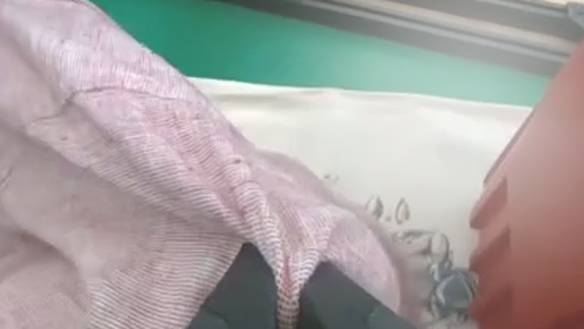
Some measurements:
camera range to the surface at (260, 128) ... 40.8 centimetres.
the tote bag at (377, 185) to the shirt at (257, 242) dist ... 30.3 centimetres.
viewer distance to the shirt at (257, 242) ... 9.7 centimetres.
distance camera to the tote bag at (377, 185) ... 39.2 centimetres.
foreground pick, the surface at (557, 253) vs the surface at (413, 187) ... The surface at (557, 253).
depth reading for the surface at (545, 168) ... 27.5 centimetres.
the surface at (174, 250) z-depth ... 11.3 centimetres.
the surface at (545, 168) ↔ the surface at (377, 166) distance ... 14.1 centimetres.
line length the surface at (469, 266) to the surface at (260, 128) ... 17.9 centimetres.
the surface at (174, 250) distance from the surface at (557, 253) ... 18.7 centimetres.
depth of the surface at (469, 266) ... 35.8 centimetres.
